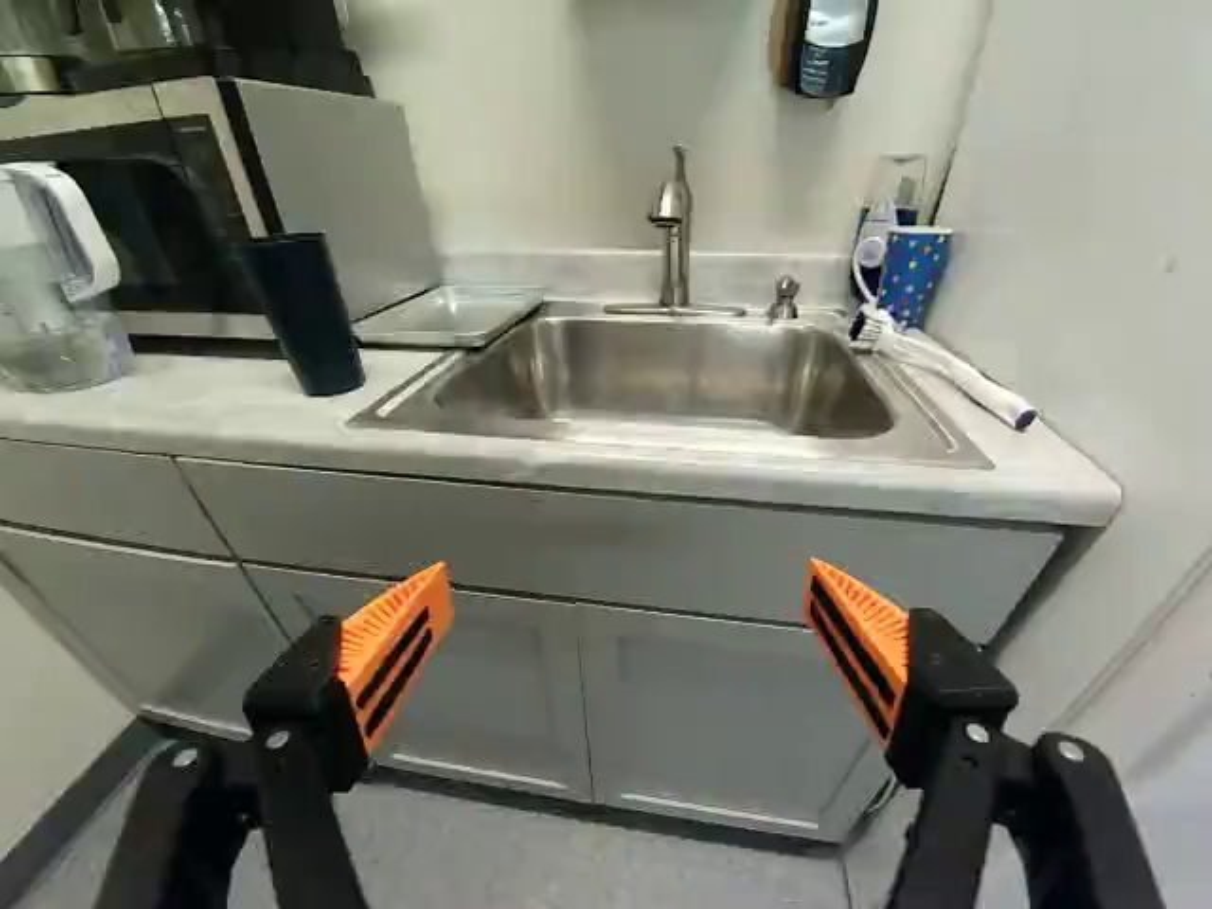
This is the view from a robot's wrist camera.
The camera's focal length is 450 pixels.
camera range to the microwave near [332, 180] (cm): 63
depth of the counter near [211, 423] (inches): 19
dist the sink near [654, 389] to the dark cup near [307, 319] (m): 0.55
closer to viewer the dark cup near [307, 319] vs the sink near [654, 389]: dark cup
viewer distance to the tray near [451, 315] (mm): 846
